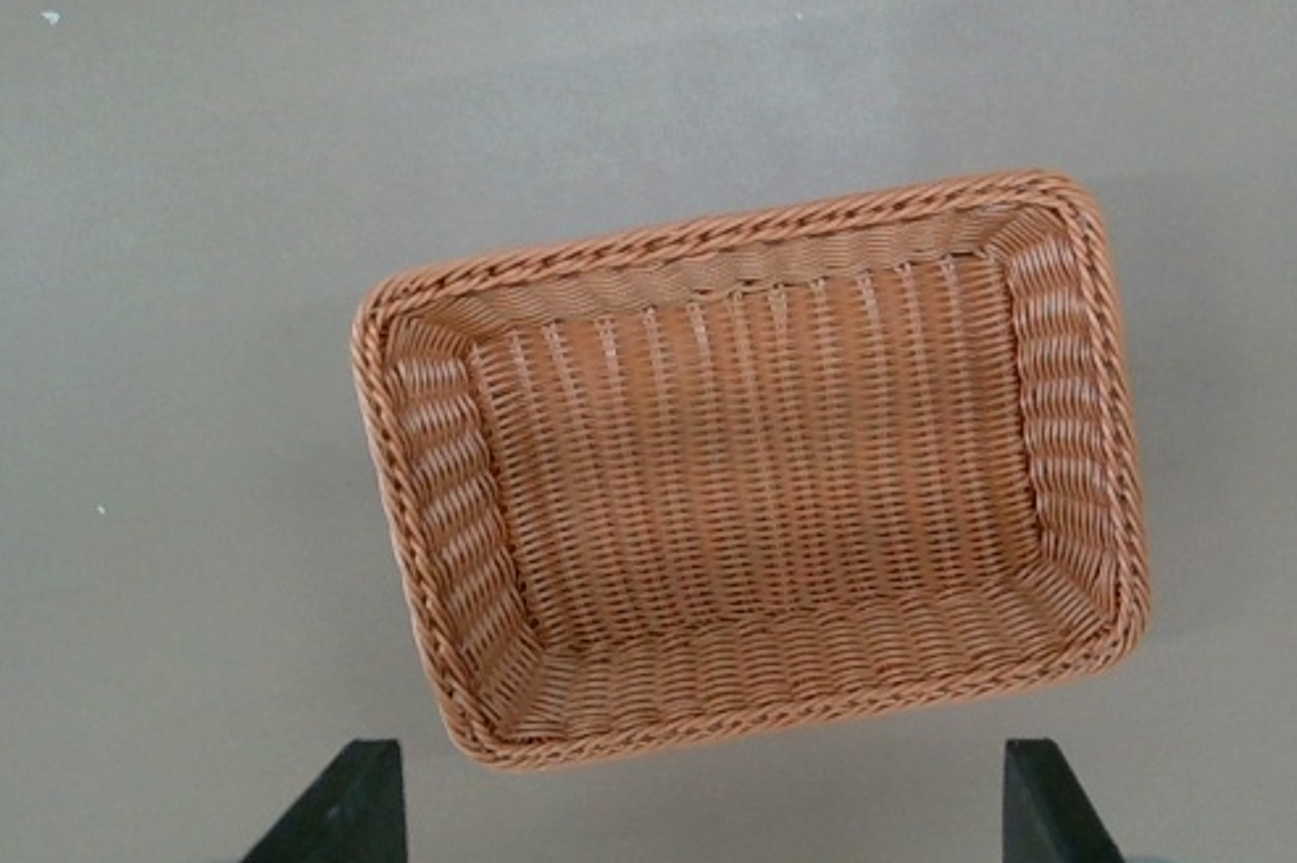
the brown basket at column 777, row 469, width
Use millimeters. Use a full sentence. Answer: In reality, the brown basket at column 777, row 469 is 228mm wide.
